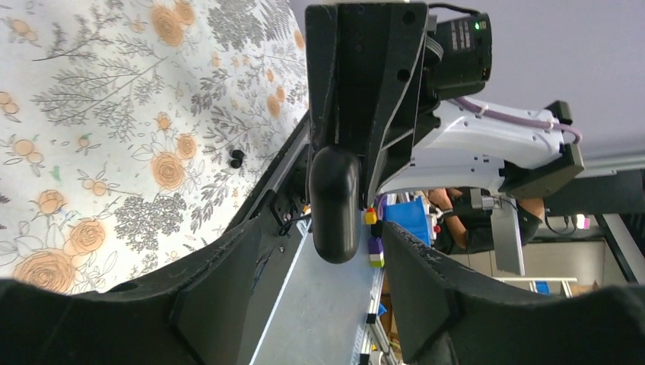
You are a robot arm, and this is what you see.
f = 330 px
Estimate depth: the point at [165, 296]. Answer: 64mm
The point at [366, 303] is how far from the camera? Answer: 878mm
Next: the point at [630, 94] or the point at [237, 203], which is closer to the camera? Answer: The point at [237, 203]
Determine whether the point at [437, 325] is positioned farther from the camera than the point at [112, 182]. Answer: No
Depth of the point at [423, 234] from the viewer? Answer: 913mm
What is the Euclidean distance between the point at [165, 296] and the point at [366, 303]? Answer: 878mm
